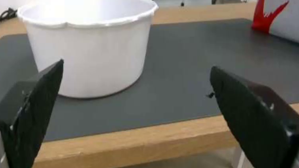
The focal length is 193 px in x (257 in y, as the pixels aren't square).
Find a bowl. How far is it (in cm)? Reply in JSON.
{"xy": [90, 43], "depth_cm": 25.0}
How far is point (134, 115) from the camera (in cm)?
26.5
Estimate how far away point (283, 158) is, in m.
0.074
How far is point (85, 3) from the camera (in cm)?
43.1
